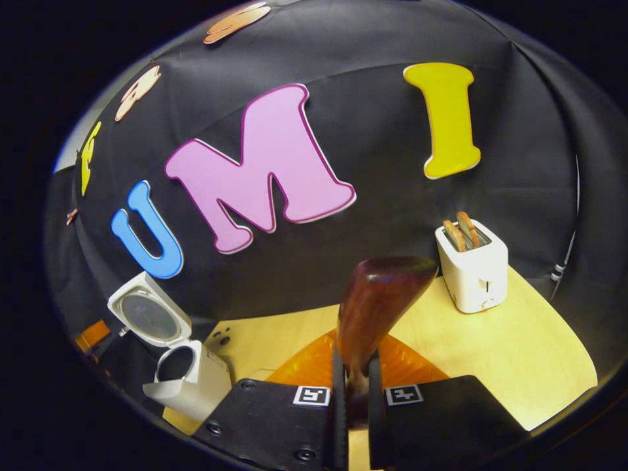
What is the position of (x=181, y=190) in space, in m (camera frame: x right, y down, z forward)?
(-0.314, -0.120, 0.411)

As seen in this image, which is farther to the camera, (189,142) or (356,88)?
(189,142)

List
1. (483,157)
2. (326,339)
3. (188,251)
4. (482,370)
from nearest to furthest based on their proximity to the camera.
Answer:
1. (326,339)
2. (482,370)
3. (483,157)
4. (188,251)

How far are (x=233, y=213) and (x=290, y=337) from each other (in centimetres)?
42.6

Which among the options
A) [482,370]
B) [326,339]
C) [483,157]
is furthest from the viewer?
[483,157]

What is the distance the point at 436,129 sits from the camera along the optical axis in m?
0.322

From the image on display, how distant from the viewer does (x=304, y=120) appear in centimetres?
33.2

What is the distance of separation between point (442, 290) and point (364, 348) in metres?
0.508

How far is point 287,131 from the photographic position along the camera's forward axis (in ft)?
1.128

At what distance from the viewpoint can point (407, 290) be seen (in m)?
0.066

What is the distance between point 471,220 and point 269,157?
0.501 metres

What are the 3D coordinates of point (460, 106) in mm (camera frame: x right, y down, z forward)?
(288, -318, 278)

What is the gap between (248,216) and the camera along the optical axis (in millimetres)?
436

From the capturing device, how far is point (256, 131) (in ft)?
1.133

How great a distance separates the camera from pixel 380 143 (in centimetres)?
35.1

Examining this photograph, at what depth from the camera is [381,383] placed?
6.8cm

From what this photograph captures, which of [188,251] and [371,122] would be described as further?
[188,251]

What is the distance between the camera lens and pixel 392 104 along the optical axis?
30.2 cm

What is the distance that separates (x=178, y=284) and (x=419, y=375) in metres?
0.742

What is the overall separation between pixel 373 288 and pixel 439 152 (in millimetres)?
427

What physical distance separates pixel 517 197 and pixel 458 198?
0.187 metres

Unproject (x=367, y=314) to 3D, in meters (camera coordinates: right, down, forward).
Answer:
(0.020, 0.034, 0.072)
